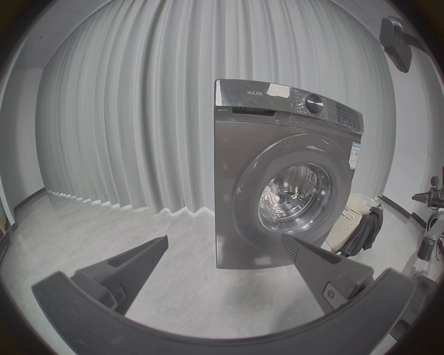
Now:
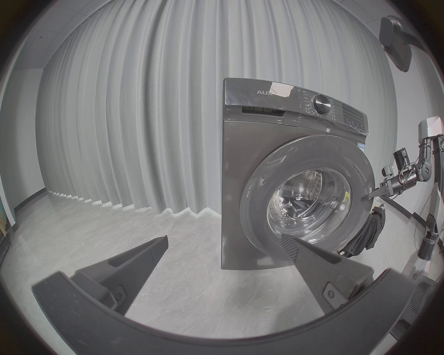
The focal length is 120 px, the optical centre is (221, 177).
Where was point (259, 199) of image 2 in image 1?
[251, 198]
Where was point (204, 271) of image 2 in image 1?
[199, 270]
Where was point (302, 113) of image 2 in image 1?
[293, 112]
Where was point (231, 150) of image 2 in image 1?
[223, 150]
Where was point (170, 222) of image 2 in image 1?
[167, 221]
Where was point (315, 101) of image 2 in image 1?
[307, 100]
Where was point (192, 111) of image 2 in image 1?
[189, 112]
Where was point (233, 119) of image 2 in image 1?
[224, 119]
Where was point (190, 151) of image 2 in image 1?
[187, 151]
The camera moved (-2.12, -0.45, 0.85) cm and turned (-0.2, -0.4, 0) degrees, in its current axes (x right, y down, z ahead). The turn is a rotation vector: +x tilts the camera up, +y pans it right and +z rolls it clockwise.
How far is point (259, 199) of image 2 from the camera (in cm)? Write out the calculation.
Match in image 1: (251, 198)
Lens distortion: small
Without the rotation = (251, 198) rotated by (0.2, 0.4, 0) degrees = (252, 198)
Parallax in x = 252 - 259 = -7 px, too small to triangulate
Estimated depth ~ 36.0 cm
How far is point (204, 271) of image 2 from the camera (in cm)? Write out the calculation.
Match in image 1: (199, 270)
Lens distortion: too large to triangulate
Estimated depth ~ 55.4 cm
